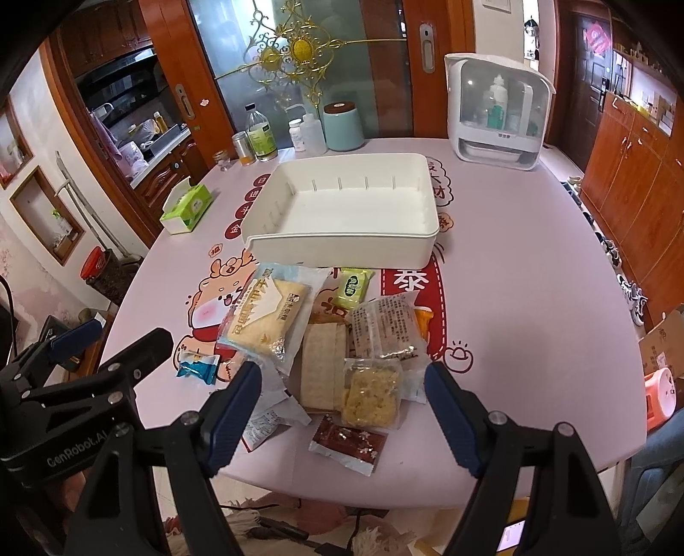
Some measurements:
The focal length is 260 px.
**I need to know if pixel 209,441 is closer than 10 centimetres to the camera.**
Yep

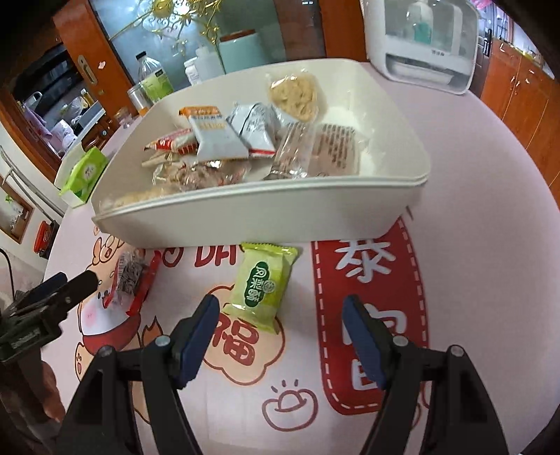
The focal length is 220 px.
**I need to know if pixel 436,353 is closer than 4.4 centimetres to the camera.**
Nope

